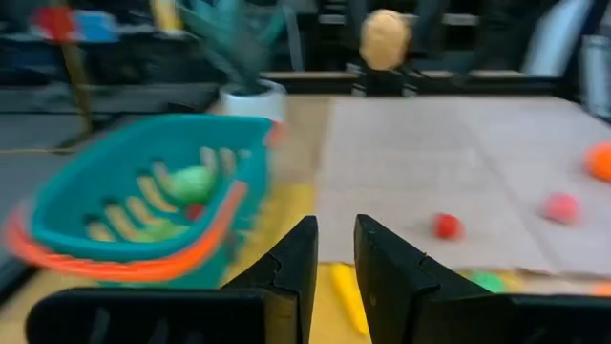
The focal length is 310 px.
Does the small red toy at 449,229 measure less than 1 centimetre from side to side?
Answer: Nope.
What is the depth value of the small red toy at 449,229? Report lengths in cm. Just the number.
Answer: 30.5
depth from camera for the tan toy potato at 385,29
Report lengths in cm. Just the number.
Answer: 29.1
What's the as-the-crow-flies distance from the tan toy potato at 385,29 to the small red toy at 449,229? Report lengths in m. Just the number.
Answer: 0.204
